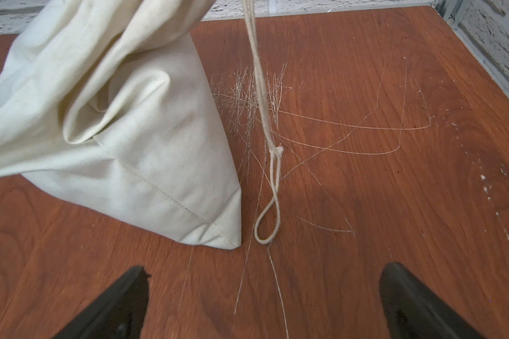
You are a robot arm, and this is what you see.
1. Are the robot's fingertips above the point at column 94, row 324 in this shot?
Yes.
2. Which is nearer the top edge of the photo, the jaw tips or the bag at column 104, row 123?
The bag at column 104, row 123 is closer to the top edge than the jaw tips.
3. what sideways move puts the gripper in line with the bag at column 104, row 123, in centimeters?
About 8.4 centimeters to the left, I think.
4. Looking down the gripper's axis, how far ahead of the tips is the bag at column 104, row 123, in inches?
About 2.2 inches along the axis.
